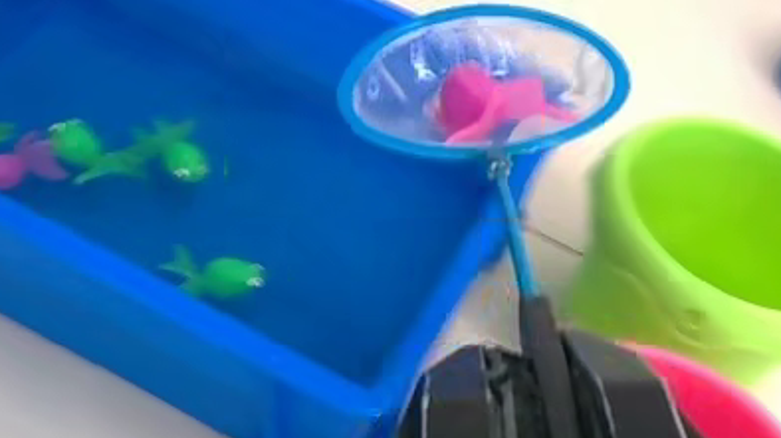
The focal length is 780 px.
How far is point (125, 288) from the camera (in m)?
0.234
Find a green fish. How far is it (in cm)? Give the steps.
Position in the image: (228, 278)
Endpoints: (164, 265), (256, 287)
Span in pixels = √((256 − 164)² + (287 − 265)²) = 95 px
Real span ≈ 3.7 cm
Depth = focal length × real span / span in pixels = 780 × 3.7 / 95 = 30.4 cm
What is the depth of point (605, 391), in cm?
7.3
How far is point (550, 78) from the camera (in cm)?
20.3
